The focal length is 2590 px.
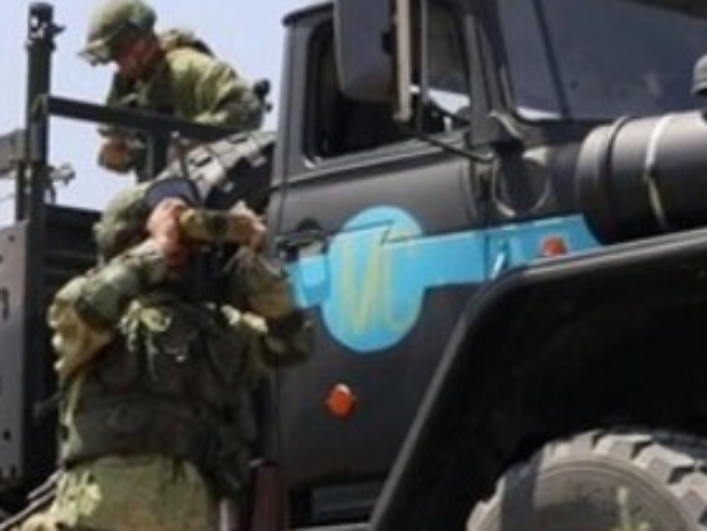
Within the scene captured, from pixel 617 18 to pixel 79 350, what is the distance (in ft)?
4.99

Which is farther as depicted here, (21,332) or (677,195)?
(21,332)

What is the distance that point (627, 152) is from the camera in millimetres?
5435

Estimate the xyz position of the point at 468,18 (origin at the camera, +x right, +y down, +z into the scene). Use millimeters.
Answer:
(268, -573, 6031)

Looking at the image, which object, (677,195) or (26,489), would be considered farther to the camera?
(26,489)

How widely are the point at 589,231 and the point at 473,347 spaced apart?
358 mm

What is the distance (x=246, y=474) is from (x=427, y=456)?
47cm

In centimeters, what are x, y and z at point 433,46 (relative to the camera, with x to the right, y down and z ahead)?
(19, -51, 603)

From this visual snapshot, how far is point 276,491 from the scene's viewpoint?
19.7 ft

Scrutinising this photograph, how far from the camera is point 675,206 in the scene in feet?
17.5

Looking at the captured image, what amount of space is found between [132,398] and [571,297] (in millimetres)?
1033

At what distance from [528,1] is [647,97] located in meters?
0.36

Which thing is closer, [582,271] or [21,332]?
[582,271]

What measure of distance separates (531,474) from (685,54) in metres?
1.34

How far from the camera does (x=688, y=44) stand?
627cm

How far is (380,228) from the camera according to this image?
19.9 feet

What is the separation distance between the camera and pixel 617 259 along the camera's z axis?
207 inches

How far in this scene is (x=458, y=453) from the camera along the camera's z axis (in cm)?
575

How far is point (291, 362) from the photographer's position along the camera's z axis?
5.83m

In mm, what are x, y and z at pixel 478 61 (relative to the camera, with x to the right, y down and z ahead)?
(289, -470, 5985)

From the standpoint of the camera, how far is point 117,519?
5.68 metres
